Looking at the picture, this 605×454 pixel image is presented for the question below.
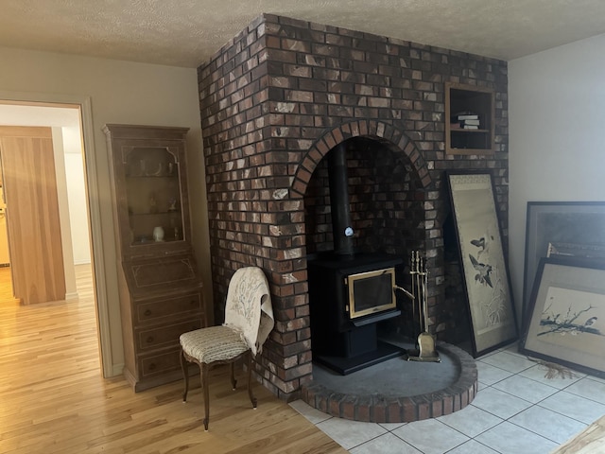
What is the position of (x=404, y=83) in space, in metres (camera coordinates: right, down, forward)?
(0.75, -1.06, 3.19)

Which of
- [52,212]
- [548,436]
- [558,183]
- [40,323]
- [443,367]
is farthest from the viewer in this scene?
[52,212]

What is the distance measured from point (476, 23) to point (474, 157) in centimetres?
114

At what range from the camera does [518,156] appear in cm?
382

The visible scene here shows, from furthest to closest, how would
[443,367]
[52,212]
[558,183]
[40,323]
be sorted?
[52,212]
[40,323]
[558,183]
[443,367]

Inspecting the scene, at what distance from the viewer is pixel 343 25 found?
2809mm

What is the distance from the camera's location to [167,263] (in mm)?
3312

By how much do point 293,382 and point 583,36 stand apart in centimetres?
328

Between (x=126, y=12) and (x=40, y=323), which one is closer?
(x=126, y=12)

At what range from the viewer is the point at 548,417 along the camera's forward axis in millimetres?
2512

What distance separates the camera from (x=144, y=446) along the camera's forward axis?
2.41 meters

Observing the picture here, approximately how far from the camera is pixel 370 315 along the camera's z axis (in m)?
3.07

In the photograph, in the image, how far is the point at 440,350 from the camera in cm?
326

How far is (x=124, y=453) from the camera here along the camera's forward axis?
7.74 ft

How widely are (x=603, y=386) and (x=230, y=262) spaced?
2.73 metres

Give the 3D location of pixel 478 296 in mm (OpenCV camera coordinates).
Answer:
(1412, 556, 3469)

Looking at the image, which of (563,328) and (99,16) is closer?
(99,16)

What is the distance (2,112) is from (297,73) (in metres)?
3.83

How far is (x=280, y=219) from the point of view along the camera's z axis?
271 centimetres

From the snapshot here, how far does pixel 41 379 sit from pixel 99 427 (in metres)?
1.08

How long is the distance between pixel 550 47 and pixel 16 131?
6.18 meters

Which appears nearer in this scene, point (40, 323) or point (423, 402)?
point (423, 402)

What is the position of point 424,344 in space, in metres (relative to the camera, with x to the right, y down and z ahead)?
(0.88, 0.85, 3.12)
